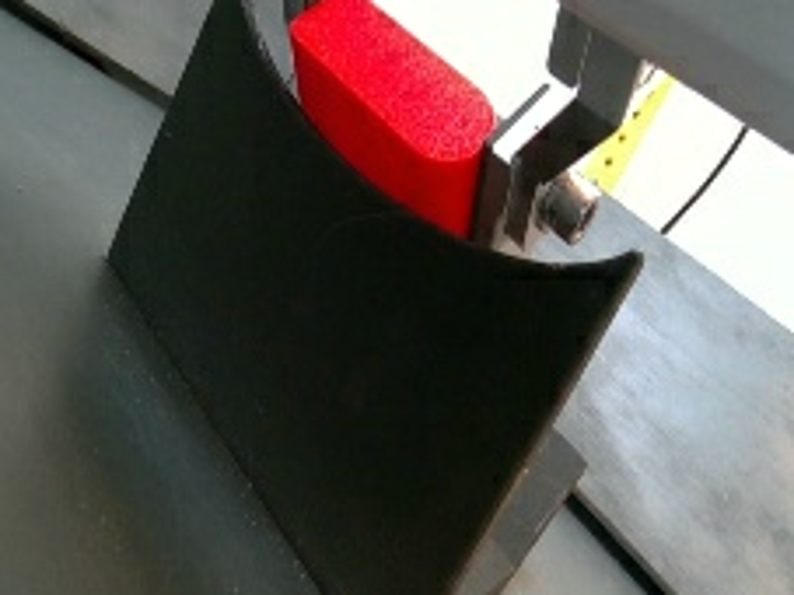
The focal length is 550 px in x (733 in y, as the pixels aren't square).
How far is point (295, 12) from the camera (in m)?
0.132
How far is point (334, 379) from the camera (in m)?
0.117
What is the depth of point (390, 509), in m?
0.107
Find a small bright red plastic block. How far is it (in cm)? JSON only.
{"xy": [390, 103], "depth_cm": 11.3}
